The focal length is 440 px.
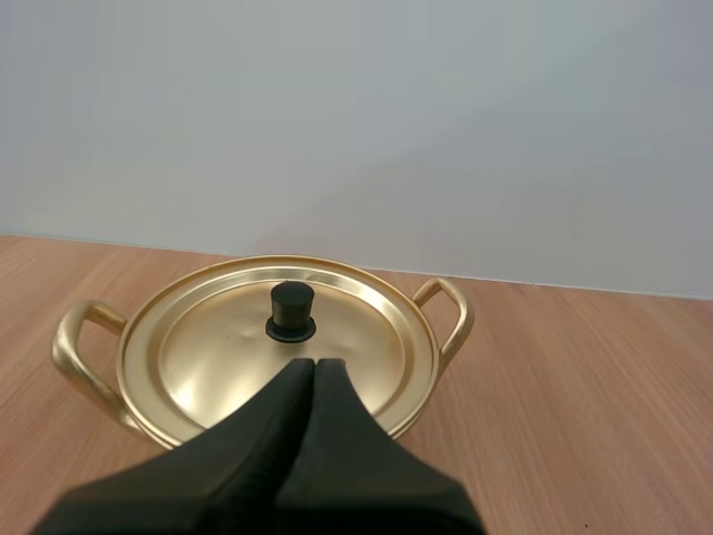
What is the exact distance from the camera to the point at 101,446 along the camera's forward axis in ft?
0.80

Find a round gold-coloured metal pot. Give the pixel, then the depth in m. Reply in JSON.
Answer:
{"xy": [68, 348], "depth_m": 0.185}

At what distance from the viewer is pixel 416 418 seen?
203 mm

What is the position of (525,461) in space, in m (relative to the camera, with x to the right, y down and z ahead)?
(0.100, 0.122, 0.268)

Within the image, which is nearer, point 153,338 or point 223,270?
point 153,338

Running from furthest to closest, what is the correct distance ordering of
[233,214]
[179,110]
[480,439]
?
[233,214], [179,110], [480,439]

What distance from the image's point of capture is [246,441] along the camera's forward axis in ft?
0.23

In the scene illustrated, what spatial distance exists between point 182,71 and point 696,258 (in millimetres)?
529

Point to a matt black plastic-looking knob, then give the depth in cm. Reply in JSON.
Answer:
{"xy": [292, 311], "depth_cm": 22.4}

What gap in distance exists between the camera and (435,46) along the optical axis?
1.125 ft

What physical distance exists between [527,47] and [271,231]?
27.6cm

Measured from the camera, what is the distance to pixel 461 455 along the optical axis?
0.27 m

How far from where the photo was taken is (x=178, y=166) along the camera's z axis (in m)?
0.39

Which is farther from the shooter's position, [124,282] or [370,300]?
[124,282]

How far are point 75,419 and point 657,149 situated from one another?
499 millimetres

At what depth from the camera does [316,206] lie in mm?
415

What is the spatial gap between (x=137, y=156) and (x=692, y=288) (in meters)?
0.58

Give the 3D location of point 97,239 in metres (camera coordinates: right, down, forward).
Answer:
(-0.268, -0.028, 0.431)

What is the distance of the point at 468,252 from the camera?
0.44 meters
